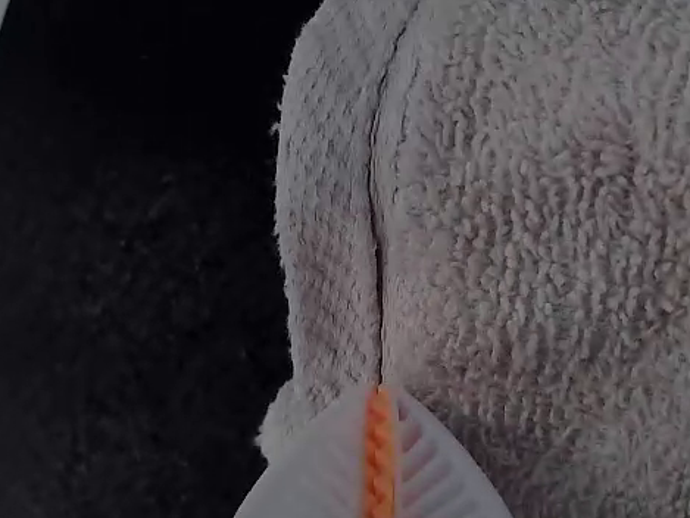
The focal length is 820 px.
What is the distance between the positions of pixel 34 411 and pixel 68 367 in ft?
0.096

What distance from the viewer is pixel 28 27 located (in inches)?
11.75

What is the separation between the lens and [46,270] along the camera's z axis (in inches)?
10.22

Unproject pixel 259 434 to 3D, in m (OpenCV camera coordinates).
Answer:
(-0.020, 0.041, 0.187)

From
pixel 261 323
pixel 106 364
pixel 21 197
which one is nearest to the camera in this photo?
pixel 261 323

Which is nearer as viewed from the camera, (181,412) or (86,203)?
(181,412)

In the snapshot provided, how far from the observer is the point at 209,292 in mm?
203

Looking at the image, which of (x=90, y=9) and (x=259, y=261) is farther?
(x=90, y=9)

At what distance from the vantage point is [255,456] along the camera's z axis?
0.615 feet

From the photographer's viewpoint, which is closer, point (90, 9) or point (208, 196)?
point (208, 196)

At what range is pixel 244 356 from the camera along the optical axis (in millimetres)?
193

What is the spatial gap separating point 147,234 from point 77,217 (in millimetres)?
42

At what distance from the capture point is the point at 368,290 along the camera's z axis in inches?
6.04

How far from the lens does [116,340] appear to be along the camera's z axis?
22.7cm

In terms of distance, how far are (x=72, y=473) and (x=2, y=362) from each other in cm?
6.3

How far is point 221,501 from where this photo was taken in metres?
0.193

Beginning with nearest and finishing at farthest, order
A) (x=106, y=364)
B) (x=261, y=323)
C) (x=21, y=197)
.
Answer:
(x=261, y=323)
(x=106, y=364)
(x=21, y=197)

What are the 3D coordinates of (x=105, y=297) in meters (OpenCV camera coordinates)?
(-0.071, 0.011, 0.233)

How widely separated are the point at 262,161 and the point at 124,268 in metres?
0.061

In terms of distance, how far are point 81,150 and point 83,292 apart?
0.154 ft

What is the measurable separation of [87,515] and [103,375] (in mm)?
47

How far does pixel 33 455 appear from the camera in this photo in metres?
0.257

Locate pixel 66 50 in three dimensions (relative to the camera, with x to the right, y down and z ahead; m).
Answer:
(-0.101, -0.076, 0.271)
